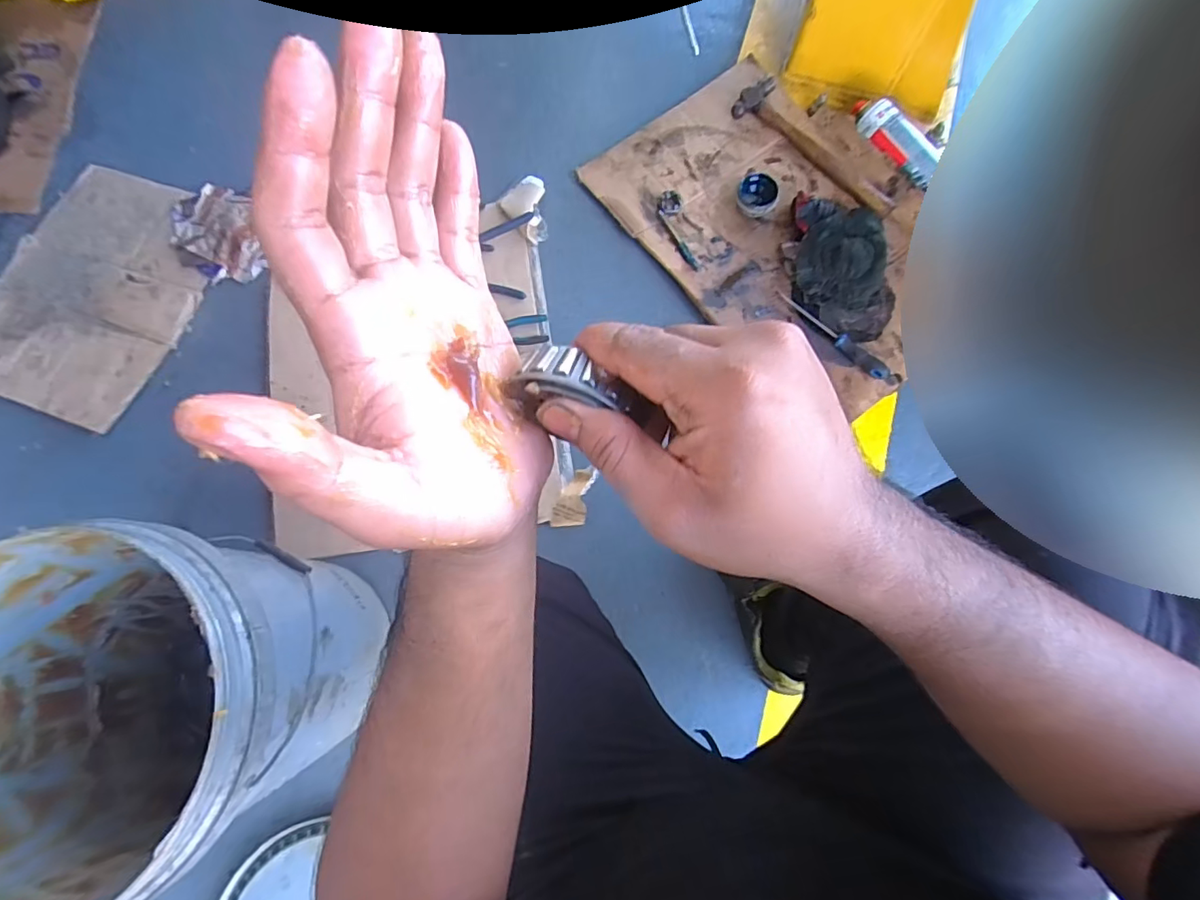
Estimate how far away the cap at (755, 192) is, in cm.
91.8
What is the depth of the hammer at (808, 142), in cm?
94.0
